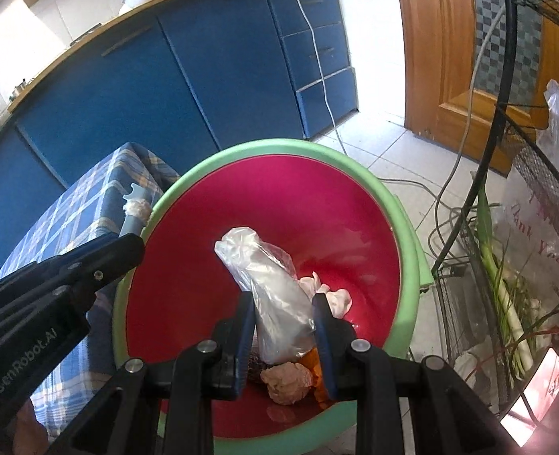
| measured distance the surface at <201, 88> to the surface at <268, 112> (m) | 0.286 |
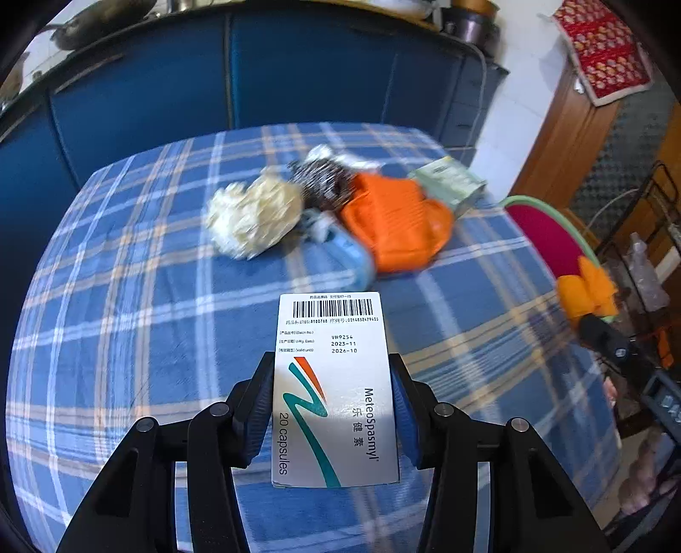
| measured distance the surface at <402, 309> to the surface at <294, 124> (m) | 0.319 |
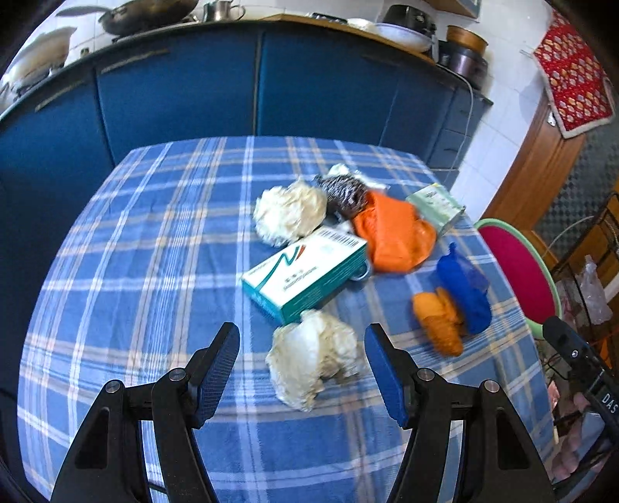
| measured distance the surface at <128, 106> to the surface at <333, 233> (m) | 0.530 |
